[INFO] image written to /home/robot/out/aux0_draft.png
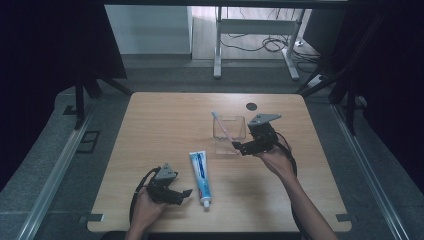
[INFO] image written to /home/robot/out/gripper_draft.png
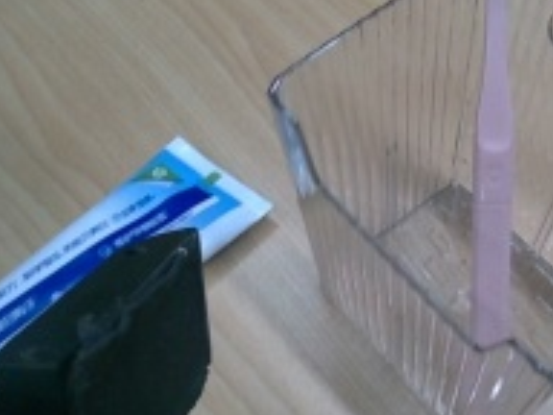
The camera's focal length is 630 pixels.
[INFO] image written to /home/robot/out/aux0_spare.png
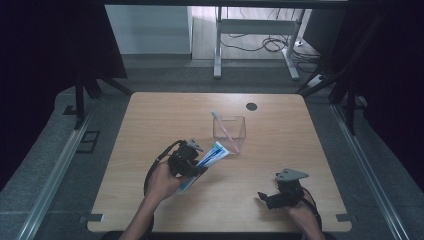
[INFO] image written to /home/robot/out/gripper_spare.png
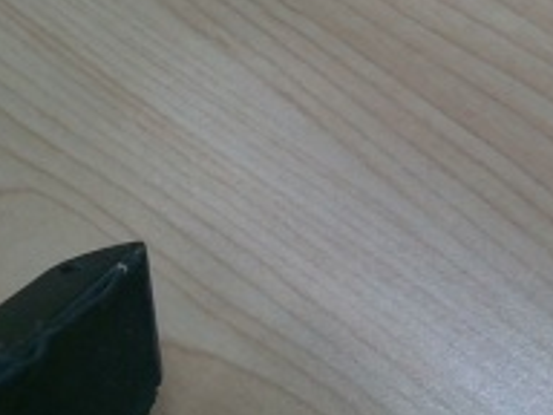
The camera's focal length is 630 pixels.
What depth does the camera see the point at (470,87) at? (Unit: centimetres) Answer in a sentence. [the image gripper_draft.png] The camera sees the point at (470,87) at a depth of 22.8 cm.
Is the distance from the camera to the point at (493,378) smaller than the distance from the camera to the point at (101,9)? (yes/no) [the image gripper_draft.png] Yes.
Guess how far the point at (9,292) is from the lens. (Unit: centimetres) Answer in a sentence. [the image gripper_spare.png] The point at (9,292) sits 12.7 cm from the camera.
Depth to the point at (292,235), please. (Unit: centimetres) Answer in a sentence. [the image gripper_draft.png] The distance between the lens and the point at (292,235) is 27.0 cm.
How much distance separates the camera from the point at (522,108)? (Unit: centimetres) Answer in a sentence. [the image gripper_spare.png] By my estimate, the point at (522,108) is 12.8 cm from the camera.
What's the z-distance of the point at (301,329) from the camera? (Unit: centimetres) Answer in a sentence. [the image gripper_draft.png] The point at (301,329) sits 24.5 cm from the camera.
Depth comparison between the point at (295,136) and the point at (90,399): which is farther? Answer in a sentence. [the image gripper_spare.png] Between the point at (295,136) and the point at (90,399), the object deeper in the scene is the point at (295,136).
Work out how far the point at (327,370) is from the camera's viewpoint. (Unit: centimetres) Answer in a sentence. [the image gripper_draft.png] The camera is separated from the point at (327,370) by 23.4 cm.
